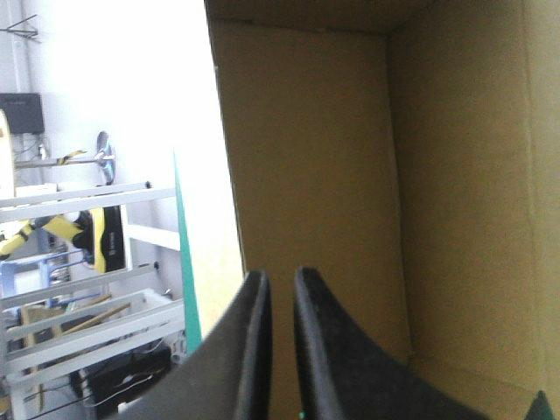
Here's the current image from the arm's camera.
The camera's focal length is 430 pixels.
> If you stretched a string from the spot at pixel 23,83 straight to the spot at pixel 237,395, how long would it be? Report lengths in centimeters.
Approximately 464.4 cm.
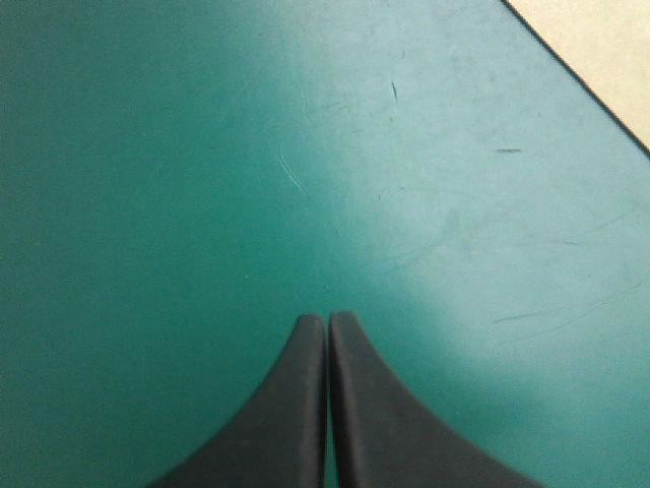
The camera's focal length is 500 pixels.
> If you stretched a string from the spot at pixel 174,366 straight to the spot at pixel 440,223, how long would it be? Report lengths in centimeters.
Approximately 12.1 cm.
